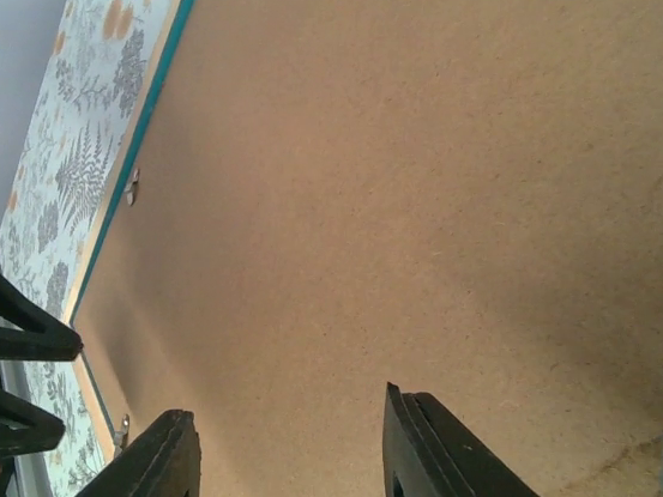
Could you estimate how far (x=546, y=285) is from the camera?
12.7cm

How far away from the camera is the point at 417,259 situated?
0.154 meters

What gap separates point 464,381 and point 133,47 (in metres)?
0.368

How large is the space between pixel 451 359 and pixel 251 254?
101 mm

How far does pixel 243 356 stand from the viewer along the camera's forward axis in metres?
0.203

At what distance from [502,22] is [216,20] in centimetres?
17.4

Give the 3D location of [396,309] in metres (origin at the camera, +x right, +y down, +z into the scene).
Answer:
(0.019, 0.018, 0.156)

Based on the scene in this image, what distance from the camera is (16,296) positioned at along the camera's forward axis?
8.62 inches

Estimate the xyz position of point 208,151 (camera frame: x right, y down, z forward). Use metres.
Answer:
(-0.062, -0.049, 0.253)

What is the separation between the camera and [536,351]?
4.94 inches

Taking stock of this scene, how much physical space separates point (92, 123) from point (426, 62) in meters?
0.358

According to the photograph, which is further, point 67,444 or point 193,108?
point 67,444

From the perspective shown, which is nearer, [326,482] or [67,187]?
[326,482]

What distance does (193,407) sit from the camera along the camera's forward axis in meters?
0.224

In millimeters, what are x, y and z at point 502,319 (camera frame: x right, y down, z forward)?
(42, 18, 132)

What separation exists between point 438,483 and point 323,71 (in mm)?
167

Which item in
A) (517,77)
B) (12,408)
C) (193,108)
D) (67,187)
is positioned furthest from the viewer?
(67,187)

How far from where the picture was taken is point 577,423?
117 mm

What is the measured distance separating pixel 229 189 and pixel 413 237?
10.7cm

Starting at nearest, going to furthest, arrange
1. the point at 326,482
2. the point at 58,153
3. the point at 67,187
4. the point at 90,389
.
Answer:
1. the point at 326,482
2. the point at 90,389
3. the point at 67,187
4. the point at 58,153

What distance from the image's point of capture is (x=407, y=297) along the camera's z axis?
0.506 feet

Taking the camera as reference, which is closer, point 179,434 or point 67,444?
point 179,434

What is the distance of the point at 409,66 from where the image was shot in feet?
0.555
